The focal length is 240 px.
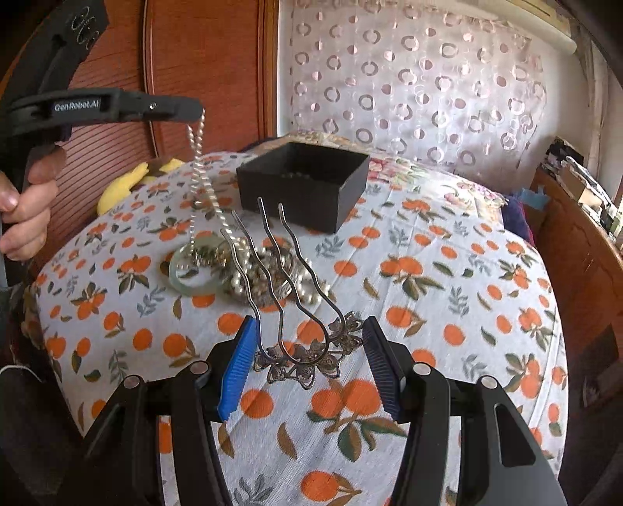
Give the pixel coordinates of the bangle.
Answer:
(195, 282)

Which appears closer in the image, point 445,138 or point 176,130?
point 176,130

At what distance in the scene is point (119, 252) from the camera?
0.751 ft

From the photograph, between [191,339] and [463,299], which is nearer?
[191,339]

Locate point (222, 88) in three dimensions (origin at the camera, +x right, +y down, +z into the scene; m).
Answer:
(-0.428, -0.853, 0.888)

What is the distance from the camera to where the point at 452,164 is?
66.00 inches

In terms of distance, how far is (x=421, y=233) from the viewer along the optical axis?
0.874ft

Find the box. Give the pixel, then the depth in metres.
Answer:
(304, 187), 0.230 metres

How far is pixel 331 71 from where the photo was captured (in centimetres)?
161.1

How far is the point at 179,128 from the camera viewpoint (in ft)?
2.61

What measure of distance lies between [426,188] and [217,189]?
953 mm

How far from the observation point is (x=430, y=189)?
97.0 centimetres

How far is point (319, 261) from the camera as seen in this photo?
22.7cm

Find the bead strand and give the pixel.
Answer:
[203, 175]

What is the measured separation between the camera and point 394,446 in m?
0.11

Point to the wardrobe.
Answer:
(203,51)

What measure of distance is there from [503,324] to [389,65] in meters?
2.10

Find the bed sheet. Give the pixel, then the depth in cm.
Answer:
(448, 296), 19.7 cm

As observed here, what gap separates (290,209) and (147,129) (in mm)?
894

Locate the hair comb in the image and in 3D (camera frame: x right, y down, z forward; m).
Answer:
(288, 311), at (-0.017, 0.039, 0.185)

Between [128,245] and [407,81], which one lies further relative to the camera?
[407,81]

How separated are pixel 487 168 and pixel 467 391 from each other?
221.2 cm

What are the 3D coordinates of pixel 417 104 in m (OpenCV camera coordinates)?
(0.873, -1.294, 1.504)
